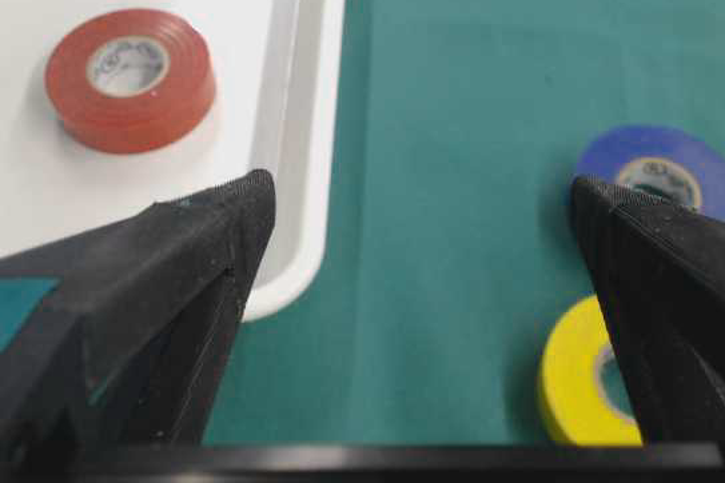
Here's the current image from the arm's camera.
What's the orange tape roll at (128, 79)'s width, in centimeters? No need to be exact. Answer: ~7 cm
